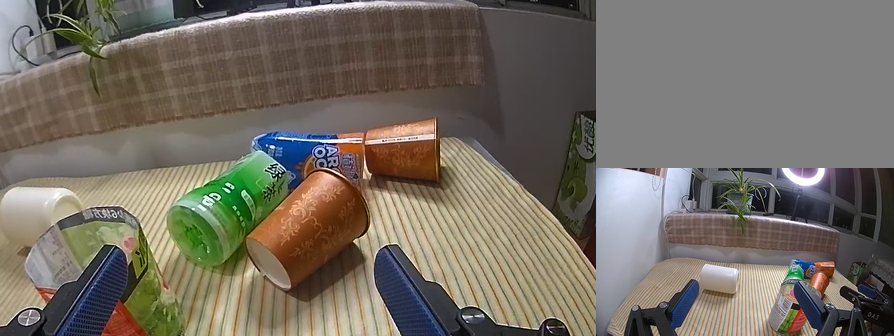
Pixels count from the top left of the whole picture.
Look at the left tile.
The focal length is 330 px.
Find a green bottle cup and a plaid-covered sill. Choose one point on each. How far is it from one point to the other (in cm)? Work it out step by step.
Green bottle cup: at (227, 212), depth ≈ 26.4 cm
Plaid-covered sill: at (257, 68), depth ≈ 44.7 cm
Offset in the image plane ≈ 17.0 cm
Depth offset = 44.7 − 26.4 = 18.3 cm
Straight-line distance = √(offset in the image plane² + depth offset²) = √(17.0² + 18.3²) = 25.0 cm
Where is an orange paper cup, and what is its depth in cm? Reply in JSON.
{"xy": [309, 230], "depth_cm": 22.8}
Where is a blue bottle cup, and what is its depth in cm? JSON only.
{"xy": [301, 148], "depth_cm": 34.0}
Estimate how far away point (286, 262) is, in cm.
21.7
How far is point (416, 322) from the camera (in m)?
0.072
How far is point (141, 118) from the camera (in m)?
0.494
